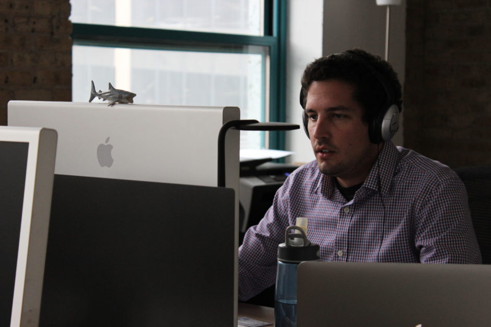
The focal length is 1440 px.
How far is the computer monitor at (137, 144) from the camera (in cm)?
238.5
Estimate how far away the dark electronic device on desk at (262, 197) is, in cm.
369.2
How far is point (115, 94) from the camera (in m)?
2.46
